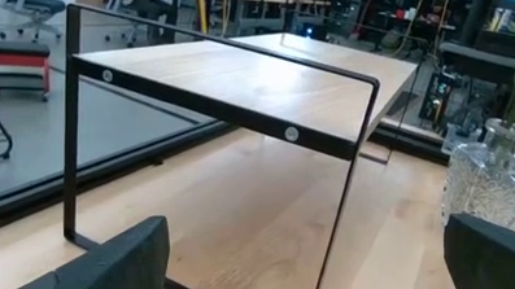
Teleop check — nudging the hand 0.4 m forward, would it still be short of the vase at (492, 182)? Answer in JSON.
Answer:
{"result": false}
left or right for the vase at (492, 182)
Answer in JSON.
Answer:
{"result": "right"}
